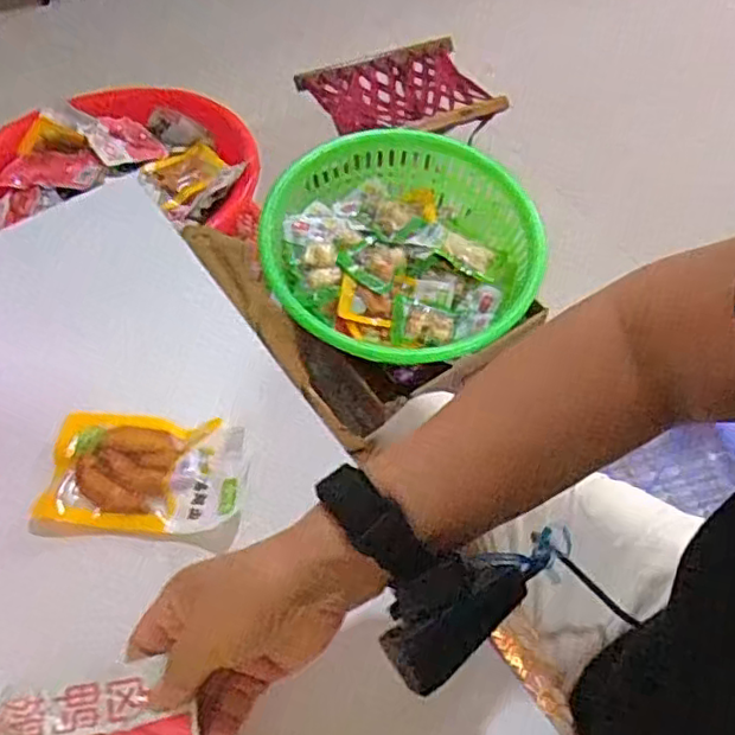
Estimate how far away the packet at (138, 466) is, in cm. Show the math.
Opposite edges: (52, 472), (243, 483)
True size ~ 12.7 cm
Apparent size = sqrt((243 - 52)**2 + (483 - 472)**2) = 191 px
Focal length ~ 710 px
Distance from the camera = focal length * true size / apparent size = 710 * 12.7 / 191 = 47.2 cm
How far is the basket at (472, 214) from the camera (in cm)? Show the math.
Opposite edges: (258, 247), (547, 247)
True size ~ 36.0 cm
Apparent size = 547 - 258 = 289 px
Distance from the camera = focal length * true size / apparent size = 710 * 36.0 / 289 = 88.4 cm
